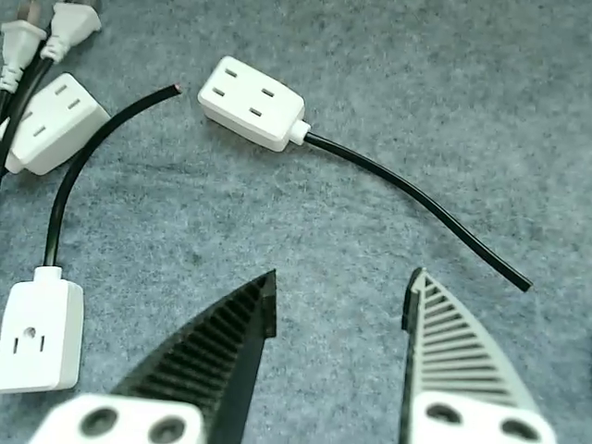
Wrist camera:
The estimated depth of the point at (104, 327) from the camera is 19.8 cm.
Looking at the point at (201, 171) and the point at (448, 378), the one further back is the point at (201, 171).
Measured from the camera, the point at (254, 337) is 11.3 cm away.
